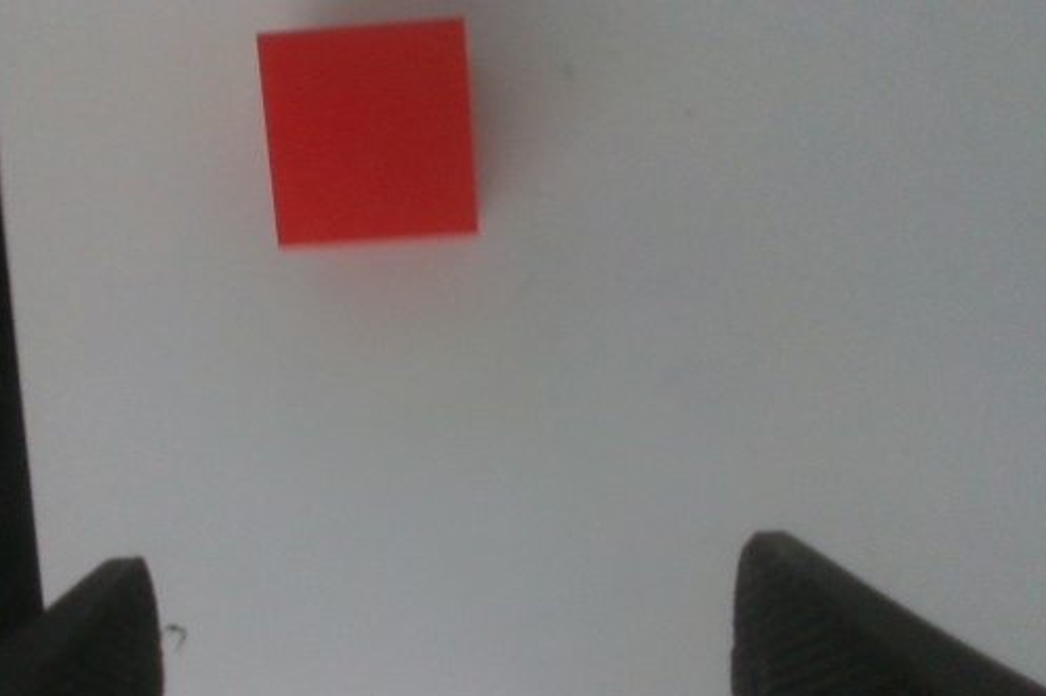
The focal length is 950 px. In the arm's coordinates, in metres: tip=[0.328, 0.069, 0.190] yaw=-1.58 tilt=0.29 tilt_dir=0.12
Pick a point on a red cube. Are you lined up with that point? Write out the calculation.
Red cube: pixel (373, 131)
Where the gripper would land: (462, 425)
Error right in the image ≈ -0.017 m
Error up in the image ≈ 0.078 m
Image right, in the arm's axes = (cos(yaw), sin(yaw)) = (cos(-1.58), sin(-1.58)) = (-0.009, -1.000)
Image up, in the arm's axes = (-sin(yaw), cos(yaw)) = (1.000, -0.009)
Move = error right * image right + error up * image up = -0.017 * (-0.009, -1.000) + 0.078 * (1.000, -0.009) = (0.078, 0.016) m
Target = tip + move = (0.328, 0.069) + (0.078, 0.016) = (0.406, 0.085) m
Distance to move = sqrt(0.078^2 + 0.016^2) = 0.080 m
Lined up (within 0.02 m)? 0.080 >= 0.02, so no
